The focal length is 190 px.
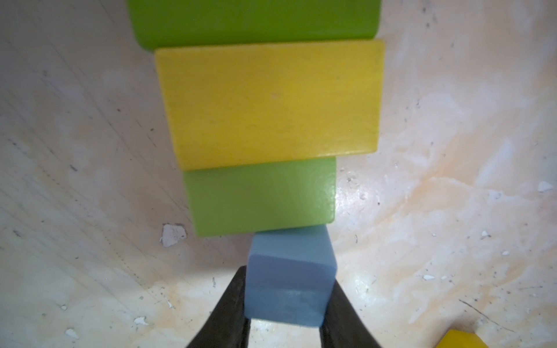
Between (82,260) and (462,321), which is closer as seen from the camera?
(82,260)

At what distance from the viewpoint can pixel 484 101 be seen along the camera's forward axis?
3.53 inches

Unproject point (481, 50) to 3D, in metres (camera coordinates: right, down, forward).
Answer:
(0.086, -0.047, 0.083)

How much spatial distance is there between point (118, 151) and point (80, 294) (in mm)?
75

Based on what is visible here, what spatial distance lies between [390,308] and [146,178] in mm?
155

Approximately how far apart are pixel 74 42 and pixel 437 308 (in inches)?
8.81

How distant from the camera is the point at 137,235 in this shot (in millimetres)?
90

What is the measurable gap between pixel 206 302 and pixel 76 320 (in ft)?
0.21

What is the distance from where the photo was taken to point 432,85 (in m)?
0.09

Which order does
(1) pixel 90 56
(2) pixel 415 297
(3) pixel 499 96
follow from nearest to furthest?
(1) pixel 90 56 → (3) pixel 499 96 → (2) pixel 415 297

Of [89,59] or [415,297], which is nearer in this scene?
[89,59]

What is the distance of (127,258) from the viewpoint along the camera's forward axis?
0.306 feet

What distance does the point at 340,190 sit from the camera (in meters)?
0.10

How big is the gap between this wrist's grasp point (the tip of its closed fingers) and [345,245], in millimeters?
38

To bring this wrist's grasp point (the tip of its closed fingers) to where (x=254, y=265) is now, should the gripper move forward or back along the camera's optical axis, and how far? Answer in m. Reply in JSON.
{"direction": "back", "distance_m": 0.029}

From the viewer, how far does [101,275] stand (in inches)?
3.72

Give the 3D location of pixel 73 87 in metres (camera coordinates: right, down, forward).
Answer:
(-0.076, -0.027, 0.071)

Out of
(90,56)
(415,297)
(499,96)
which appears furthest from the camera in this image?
(415,297)

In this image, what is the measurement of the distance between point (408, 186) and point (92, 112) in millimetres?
142

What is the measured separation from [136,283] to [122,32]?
0.344 ft

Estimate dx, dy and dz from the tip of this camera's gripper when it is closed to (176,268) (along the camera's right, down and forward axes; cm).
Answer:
(-5.2, -0.2, 0.3)

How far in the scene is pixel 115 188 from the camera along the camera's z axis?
0.08 meters

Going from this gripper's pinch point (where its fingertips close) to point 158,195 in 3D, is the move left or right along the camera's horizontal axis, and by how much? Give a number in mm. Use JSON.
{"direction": "left", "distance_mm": 54}

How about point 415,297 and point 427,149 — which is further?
point 415,297

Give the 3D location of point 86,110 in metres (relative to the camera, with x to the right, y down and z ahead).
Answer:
(-0.073, -0.020, 0.074)

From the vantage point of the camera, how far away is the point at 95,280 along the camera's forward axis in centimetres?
9.5

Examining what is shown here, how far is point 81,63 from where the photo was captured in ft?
0.23
